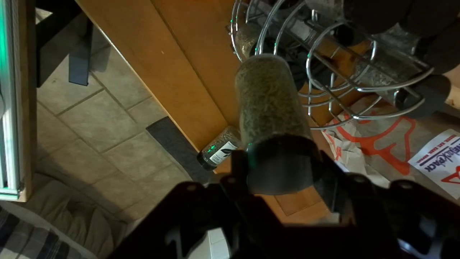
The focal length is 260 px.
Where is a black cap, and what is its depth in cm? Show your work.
Pixel: (283, 158)
Edge pixels: (248, 165), (319, 165)
Span in the image = 319 - 248 = 71 px
Actual span: about 4.0 cm
Depth = focal length * actual span / span in the image = 260 * 4.0 / 71 = 14.6 cm
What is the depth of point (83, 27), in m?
0.952
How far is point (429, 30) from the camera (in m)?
0.188
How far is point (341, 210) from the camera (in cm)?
12.5
